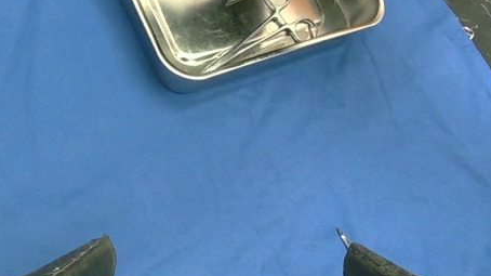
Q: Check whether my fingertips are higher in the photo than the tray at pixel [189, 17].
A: no
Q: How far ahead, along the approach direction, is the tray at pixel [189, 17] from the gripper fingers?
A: approximately 289 millimeters
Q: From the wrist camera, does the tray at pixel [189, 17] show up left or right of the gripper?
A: left
